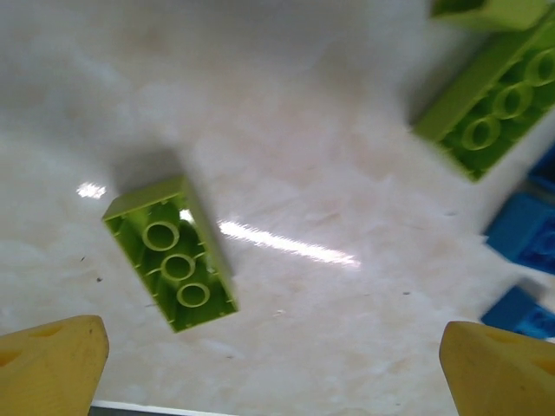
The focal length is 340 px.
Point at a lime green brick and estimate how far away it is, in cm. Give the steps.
Pixel: (172, 250)
Edges: (140, 189), (208, 320)
Size in the image = sqrt((208 - 140)^2 + (320 - 189)^2) = 148 px
Real size ≈ 6.5 cm
Distance from the camera = focal length * real size / size in the image = 340 * 6.5 / 148 = 14.9 cm
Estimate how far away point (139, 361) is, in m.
0.188
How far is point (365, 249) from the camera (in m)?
0.180
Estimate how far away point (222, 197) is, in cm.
15.4
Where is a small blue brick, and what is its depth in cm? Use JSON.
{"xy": [517, 314], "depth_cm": 20.3}
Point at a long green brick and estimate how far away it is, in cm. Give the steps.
Pixel: (504, 93)
Edges: (474, 59), (539, 119)
Size in the image = sqrt((539 - 474)^2 + (119 - 59)^2) = 88 px
Real size ≈ 3.6 cm
Distance from the camera = focal length * real size / size in the image = 340 * 3.6 / 88 = 13.9 cm
